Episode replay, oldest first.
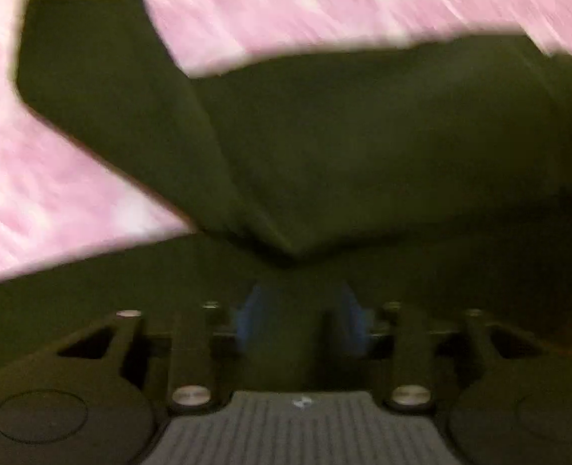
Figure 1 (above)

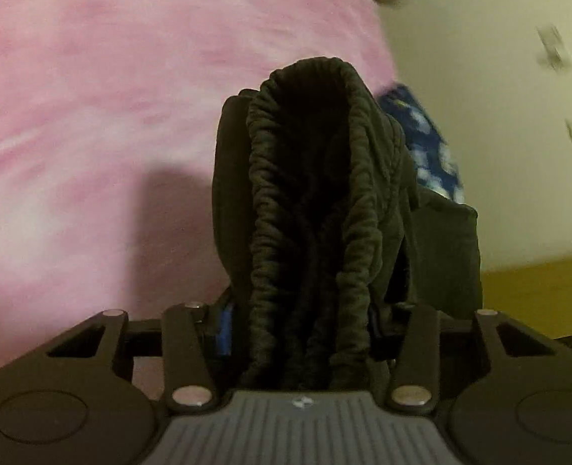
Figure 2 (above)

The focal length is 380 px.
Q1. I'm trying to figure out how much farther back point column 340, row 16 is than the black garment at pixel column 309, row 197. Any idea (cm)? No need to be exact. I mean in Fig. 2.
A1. Point column 340, row 16 is 44 cm farther back.

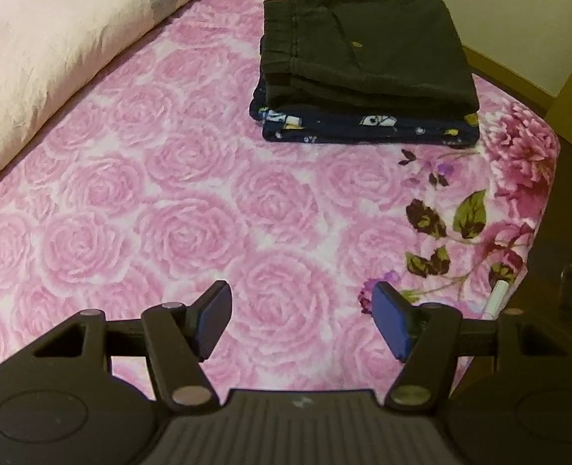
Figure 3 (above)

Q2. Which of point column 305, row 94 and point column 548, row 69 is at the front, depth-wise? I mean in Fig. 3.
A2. I'd say point column 305, row 94.

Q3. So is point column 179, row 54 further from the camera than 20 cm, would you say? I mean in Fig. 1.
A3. yes

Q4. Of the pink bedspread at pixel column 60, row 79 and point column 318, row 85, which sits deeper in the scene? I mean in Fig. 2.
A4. The pink bedspread at pixel column 60, row 79 is the more distant one.

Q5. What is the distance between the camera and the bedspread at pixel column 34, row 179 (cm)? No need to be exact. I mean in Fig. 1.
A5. Looks like 22 cm.

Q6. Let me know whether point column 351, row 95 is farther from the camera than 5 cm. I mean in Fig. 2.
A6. yes

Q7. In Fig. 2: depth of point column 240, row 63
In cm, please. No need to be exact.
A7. I'd estimate 34 cm.

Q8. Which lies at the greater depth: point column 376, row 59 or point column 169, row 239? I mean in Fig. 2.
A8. Point column 376, row 59 is further away.

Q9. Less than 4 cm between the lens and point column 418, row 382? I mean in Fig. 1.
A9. no

